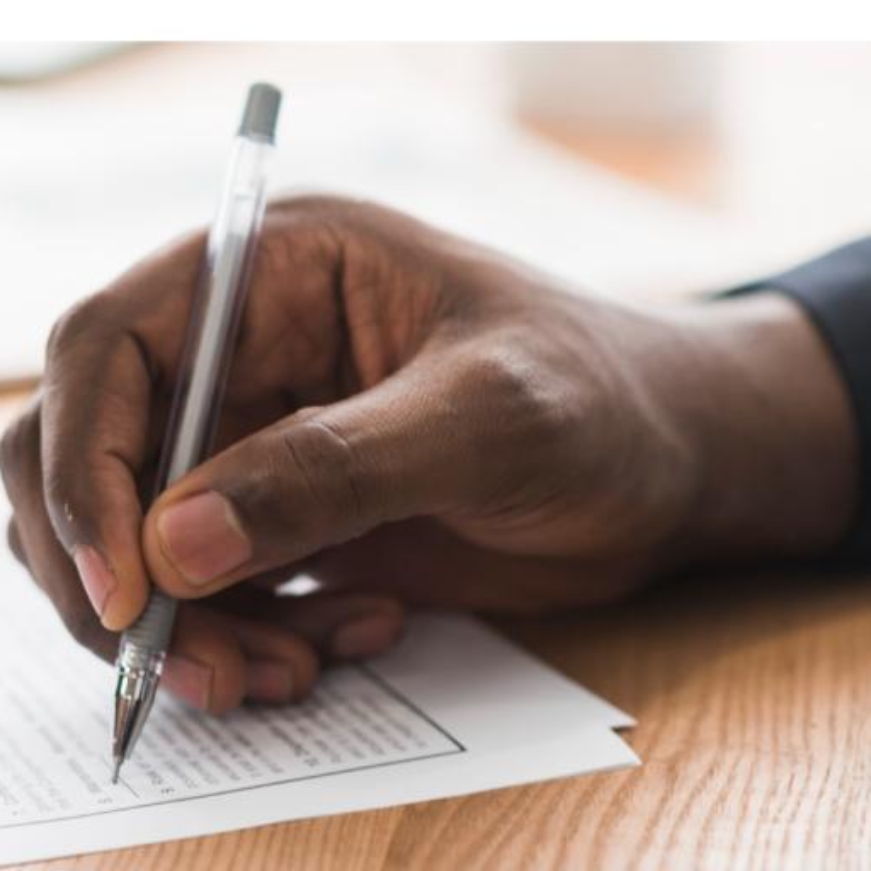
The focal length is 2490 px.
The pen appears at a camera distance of 48.7 cm.
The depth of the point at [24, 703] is 48.9 cm.
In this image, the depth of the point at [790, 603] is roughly 53.5 cm.
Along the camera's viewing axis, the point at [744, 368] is 55.1 cm out.
